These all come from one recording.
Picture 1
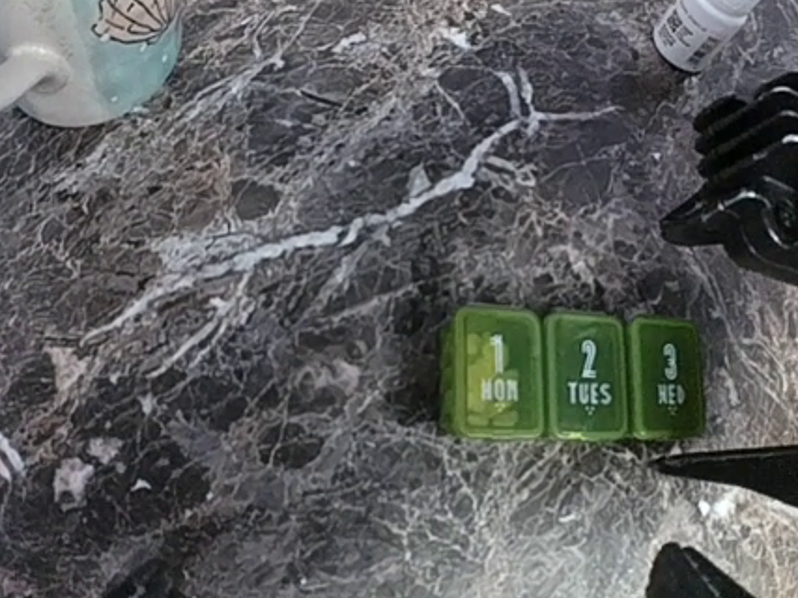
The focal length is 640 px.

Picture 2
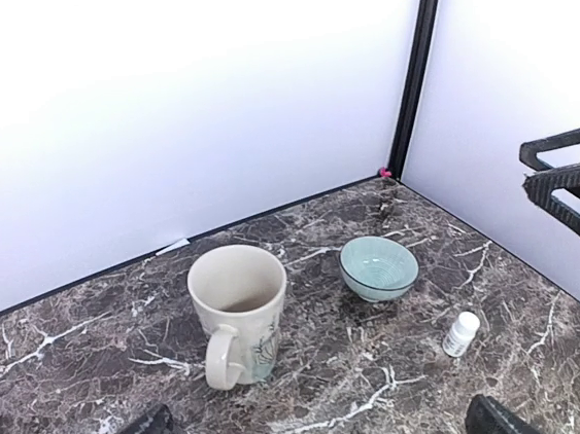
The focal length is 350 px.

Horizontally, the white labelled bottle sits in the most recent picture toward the right.
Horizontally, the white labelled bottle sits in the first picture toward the right.
